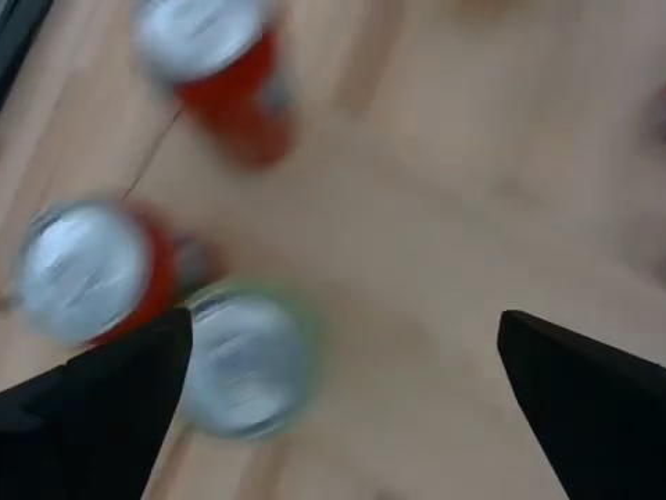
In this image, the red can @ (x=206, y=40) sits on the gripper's left.
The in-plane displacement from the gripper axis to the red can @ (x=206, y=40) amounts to 5 cm to the left and 7 cm up.
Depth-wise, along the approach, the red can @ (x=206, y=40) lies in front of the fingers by 10 cm.
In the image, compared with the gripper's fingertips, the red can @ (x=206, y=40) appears higher.
